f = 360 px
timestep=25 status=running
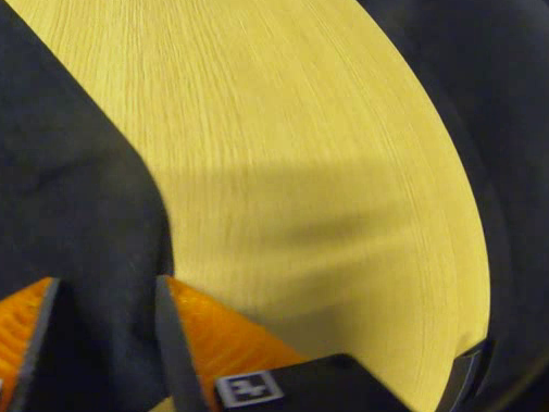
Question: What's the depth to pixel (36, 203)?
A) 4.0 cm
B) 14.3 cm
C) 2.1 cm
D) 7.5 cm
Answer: B

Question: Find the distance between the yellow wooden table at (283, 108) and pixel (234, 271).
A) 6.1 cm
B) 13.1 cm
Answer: B

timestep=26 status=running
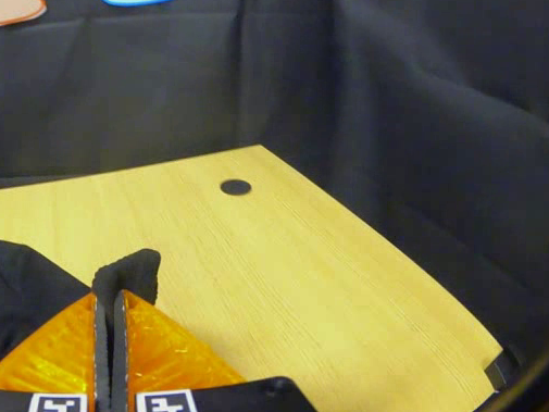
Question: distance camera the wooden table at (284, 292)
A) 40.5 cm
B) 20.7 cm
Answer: A

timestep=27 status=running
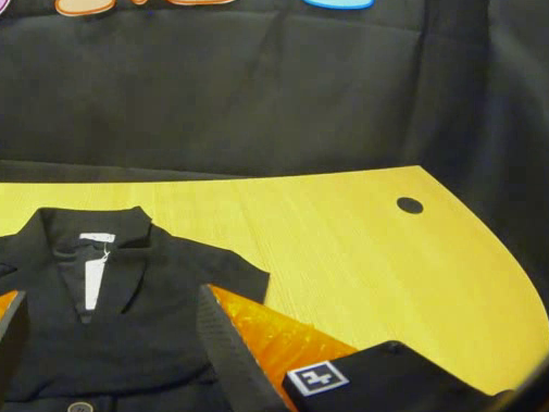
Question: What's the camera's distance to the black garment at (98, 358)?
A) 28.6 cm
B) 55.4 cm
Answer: A

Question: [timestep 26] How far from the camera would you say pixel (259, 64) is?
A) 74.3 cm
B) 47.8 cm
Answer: A

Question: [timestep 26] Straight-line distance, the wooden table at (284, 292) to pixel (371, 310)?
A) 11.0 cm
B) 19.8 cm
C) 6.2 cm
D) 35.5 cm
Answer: A

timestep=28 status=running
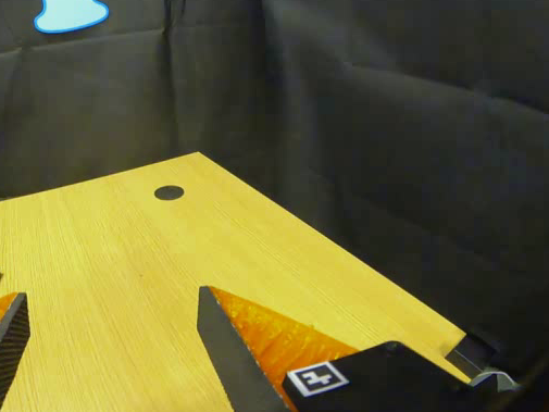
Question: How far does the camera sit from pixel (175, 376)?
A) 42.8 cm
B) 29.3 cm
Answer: B

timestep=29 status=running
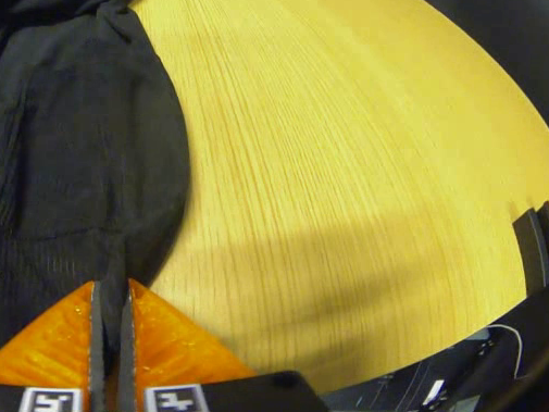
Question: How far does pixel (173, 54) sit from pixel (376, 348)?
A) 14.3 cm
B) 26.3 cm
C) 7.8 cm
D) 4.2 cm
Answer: B

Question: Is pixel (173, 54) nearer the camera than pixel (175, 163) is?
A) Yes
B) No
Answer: B

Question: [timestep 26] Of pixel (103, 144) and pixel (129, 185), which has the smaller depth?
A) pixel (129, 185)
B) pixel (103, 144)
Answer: A

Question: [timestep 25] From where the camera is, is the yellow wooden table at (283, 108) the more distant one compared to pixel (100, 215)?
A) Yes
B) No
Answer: A

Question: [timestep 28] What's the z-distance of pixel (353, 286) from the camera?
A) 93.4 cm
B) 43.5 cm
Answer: B

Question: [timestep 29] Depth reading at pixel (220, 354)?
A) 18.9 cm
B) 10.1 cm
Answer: B

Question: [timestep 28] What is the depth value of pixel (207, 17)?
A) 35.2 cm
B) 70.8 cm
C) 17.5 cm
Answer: B

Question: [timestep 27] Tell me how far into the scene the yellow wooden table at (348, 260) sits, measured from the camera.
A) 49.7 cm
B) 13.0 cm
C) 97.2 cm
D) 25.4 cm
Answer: A

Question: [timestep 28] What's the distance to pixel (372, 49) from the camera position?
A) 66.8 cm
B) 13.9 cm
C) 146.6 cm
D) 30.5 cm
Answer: A

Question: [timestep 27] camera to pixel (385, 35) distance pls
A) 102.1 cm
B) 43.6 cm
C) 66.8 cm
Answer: C

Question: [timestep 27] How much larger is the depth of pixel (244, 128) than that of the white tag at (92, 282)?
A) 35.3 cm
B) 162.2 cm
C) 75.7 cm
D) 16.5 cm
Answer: A

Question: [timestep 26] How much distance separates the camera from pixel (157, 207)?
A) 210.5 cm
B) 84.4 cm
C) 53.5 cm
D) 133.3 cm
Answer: C

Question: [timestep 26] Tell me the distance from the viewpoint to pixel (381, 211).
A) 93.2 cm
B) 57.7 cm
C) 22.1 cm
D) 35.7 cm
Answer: A

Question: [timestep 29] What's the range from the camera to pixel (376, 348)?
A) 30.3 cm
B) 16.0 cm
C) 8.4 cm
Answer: B

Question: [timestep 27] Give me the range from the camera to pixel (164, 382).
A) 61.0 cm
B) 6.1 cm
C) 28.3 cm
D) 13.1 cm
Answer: C

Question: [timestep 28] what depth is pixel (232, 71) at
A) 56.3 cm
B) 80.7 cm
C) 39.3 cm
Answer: B

